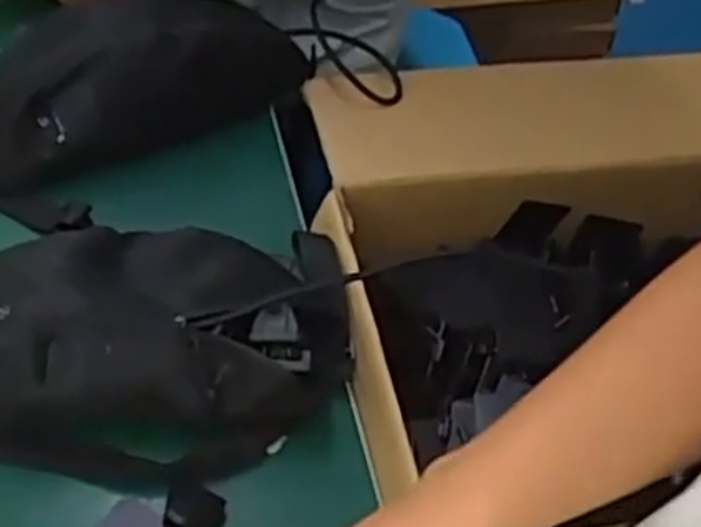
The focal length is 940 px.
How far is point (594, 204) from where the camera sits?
812mm

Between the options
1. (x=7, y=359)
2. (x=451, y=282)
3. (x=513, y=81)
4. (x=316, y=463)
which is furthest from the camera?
(x=513, y=81)

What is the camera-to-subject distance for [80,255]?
0.629m

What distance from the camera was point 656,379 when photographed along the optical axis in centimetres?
37.3

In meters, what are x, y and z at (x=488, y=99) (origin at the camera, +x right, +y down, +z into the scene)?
(0.118, -0.141, 0.845)

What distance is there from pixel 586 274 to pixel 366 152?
21.2 cm

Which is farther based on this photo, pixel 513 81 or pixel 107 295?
pixel 513 81

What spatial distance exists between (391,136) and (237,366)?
306 millimetres

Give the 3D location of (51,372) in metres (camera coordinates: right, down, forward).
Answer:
(-0.183, 0.066, 0.558)

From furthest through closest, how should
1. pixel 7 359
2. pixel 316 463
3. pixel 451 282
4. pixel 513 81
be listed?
pixel 513 81
pixel 451 282
pixel 316 463
pixel 7 359

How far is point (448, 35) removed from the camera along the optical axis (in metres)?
1.404

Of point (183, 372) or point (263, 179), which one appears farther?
point (263, 179)

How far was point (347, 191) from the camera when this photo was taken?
733 mm

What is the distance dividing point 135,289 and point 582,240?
40.5 cm

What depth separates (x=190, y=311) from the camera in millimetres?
592

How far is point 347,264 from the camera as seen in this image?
71.7cm

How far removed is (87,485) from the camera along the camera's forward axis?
1.944ft

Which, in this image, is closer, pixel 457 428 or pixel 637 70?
pixel 457 428

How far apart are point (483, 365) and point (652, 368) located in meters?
0.361

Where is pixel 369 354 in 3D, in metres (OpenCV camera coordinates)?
(0.012, 0.062, 0.641)

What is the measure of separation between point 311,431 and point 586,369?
11.03 inches

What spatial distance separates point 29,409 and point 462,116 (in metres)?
0.457

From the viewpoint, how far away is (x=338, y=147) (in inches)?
31.83
